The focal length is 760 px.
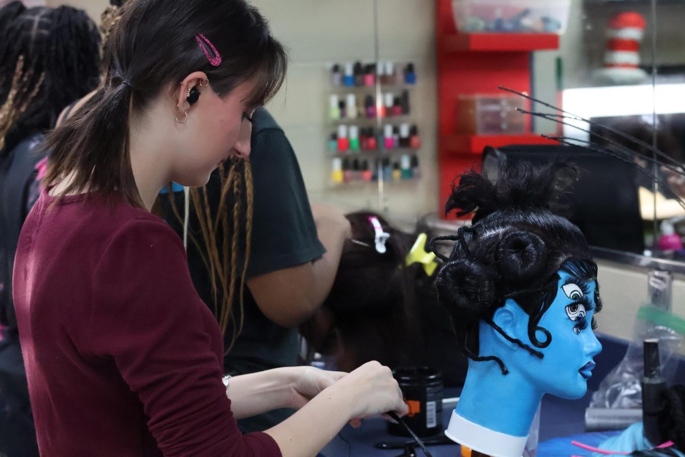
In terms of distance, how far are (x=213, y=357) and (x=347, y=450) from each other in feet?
1.97

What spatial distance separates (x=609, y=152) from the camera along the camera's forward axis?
124 cm

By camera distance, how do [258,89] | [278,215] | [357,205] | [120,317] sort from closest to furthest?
1. [120,317]
2. [258,89]
3. [278,215]
4. [357,205]

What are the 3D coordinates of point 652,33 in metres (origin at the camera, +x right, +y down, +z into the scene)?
(1.02, -0.64, 2.51)

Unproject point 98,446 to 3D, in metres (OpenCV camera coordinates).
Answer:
(-0.28, 0.25, 0.89)

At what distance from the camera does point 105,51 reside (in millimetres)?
1360

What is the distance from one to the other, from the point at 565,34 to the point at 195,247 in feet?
8.46

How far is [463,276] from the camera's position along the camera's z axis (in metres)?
1.06

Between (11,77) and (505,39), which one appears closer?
(11,77)

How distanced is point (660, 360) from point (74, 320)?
3.39 ft

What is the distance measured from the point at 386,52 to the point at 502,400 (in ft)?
9.87

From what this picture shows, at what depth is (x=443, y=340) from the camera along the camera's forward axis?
165 cm

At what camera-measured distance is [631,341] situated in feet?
5.00

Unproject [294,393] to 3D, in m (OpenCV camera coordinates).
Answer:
(-0.08, 0.26, 1.20)

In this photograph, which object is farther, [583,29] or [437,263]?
[583,29]

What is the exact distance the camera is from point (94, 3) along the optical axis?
3293mm

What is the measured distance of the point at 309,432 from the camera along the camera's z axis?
931mm

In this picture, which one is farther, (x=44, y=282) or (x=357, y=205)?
(x=357, y=205)

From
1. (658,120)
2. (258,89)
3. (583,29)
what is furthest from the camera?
(583,29)

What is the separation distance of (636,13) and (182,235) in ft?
6.57

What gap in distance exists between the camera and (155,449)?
0.93m

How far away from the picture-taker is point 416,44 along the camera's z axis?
3.92 m

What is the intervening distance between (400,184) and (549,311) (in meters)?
2.95
